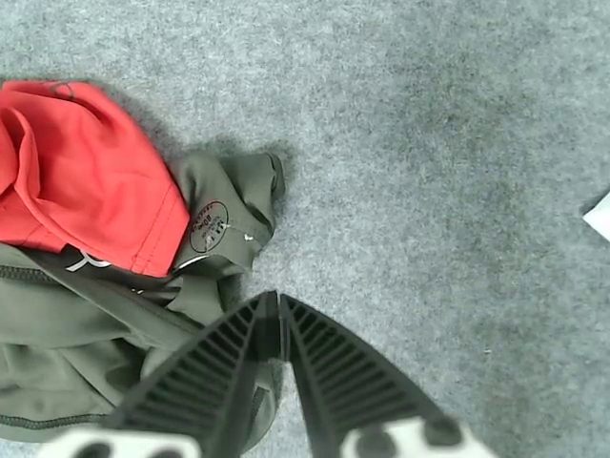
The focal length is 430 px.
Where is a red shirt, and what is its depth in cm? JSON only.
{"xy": [88, 183], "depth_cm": 23.4}
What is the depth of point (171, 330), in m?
0.224
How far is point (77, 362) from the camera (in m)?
0.224
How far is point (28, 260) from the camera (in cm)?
21.9
